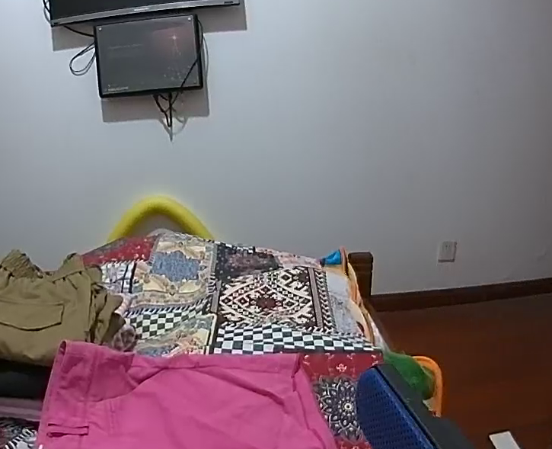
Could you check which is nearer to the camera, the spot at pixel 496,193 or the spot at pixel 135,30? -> The spot at pixel 135,30.
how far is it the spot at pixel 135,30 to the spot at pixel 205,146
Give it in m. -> 0.52 meters.
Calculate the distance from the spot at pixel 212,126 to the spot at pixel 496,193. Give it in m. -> 1.30 meters.
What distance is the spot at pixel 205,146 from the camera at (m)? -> 1.79 meters.
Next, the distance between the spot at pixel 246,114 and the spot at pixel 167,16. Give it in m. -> 0.48 meters.
